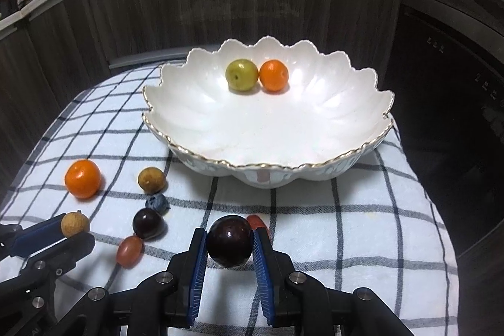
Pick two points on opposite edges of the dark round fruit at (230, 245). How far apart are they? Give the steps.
True size ≈ 2.7 cm
Opposite edges: (230, 215), (230, 267)
Apparent size = 267 - 215 = 52 px
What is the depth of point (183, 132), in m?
0.254
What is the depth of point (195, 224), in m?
0.196
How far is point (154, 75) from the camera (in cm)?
40.0
